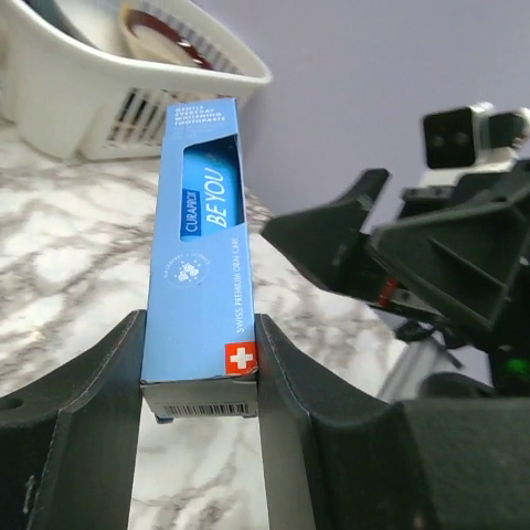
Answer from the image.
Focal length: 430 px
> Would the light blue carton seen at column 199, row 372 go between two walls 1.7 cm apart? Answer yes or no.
no
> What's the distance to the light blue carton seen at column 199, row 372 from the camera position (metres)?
approx. 0.128 m
